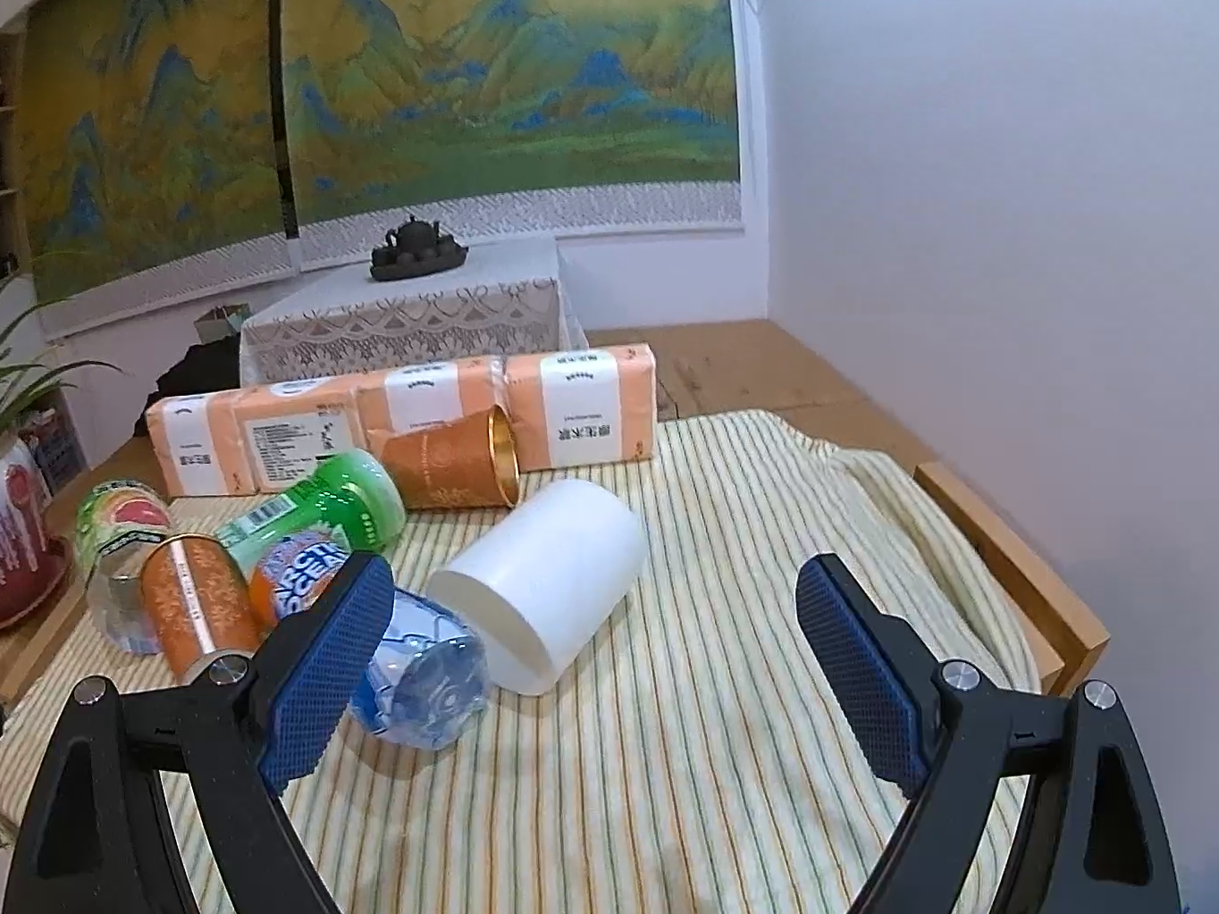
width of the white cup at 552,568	66 mm
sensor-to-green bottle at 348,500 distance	306 mm
